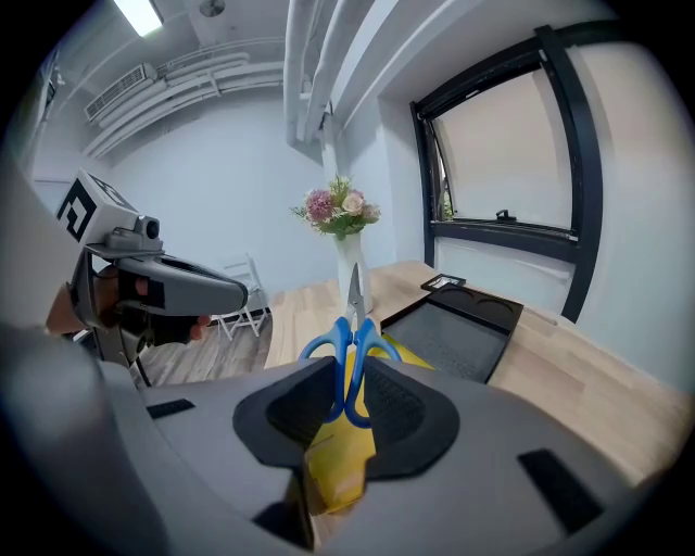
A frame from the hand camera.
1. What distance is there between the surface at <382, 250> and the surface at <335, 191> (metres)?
Roughly 0.912m.
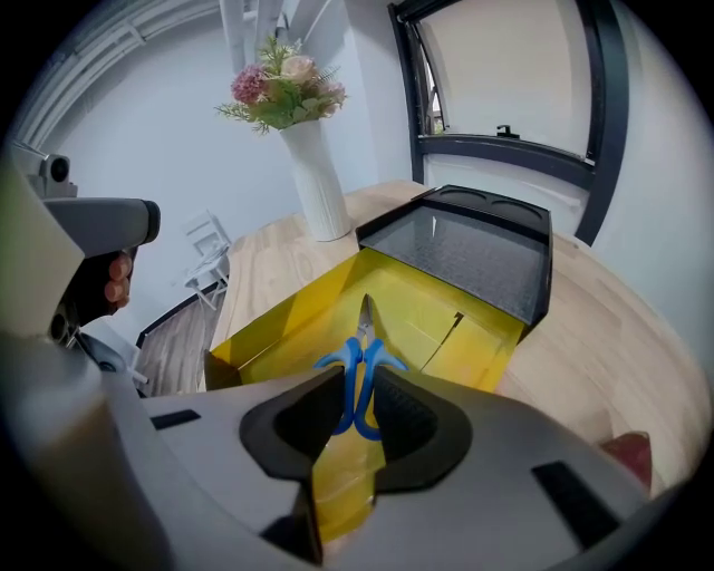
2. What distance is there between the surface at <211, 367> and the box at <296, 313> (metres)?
Roughly 0.111m.
